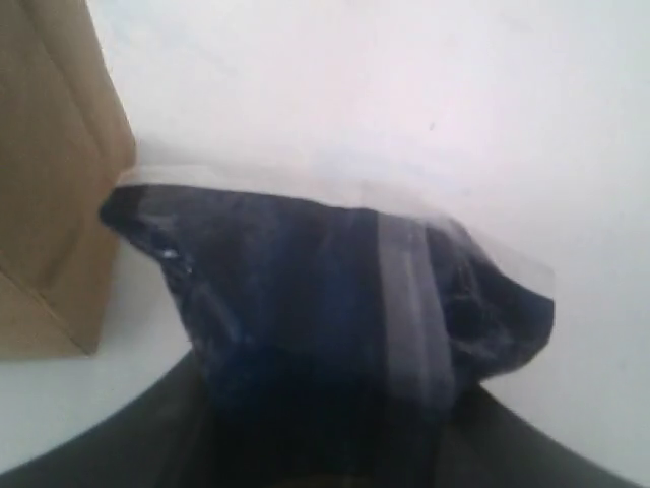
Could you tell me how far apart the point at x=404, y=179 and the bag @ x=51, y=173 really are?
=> 213mm
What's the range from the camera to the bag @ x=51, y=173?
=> 200mm
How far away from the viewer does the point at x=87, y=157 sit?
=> 237mm
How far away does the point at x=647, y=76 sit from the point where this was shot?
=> 395mm
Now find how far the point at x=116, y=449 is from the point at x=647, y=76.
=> 457mm
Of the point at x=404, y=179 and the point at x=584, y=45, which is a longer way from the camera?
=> the point at x=584, y=45
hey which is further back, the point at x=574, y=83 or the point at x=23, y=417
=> the point at x=574, y=83
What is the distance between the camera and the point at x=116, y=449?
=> 64mm
